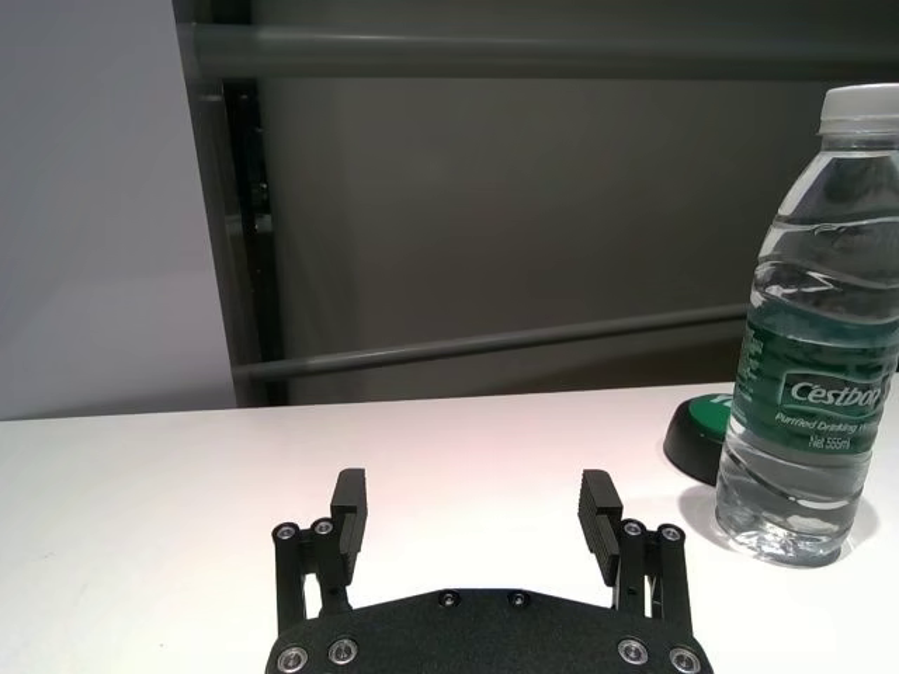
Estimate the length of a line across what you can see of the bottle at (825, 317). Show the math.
Physical span ≈ 22.4 cm
Edges: (782, 561), (867, 86)
Span in pixels = √((867 − 782)² + (561 − 86)²) = 483 px
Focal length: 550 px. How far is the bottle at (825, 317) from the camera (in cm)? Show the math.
Distance from the camera = focal length × physical span / span in pixels = 550 × 22.4 / 483 = 25.5 cm
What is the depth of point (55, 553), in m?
0.293
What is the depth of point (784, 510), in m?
0.270
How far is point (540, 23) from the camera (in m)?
0.787
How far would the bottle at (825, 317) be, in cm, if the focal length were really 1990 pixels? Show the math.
Distance from the camera = focal length × physical span / span in pixels = 1990 × 22.4 / 483 = 92.3 cm
